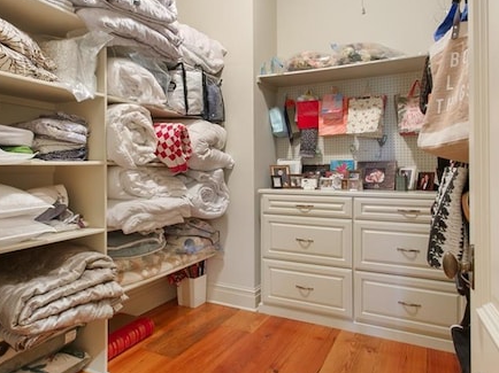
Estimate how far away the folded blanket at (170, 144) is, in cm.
192.4
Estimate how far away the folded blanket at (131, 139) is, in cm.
170.1
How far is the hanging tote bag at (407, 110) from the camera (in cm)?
228.7
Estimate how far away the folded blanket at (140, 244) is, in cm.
190.8
